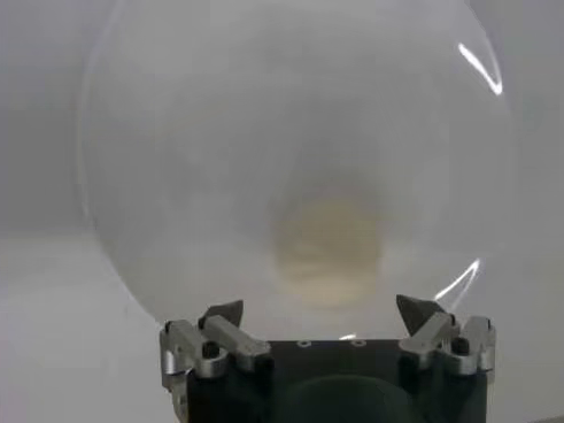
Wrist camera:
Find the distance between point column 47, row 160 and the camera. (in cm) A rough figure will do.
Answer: 25 centimeters.
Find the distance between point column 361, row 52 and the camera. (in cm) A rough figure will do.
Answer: 28 centimeters.
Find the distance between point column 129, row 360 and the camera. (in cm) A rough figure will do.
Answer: 27 centimeters.
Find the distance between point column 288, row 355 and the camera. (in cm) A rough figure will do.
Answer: 15 centimeters.
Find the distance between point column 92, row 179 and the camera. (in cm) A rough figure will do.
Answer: 24 centimeters.
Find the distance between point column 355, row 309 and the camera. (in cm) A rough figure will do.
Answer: 29 centimeters.
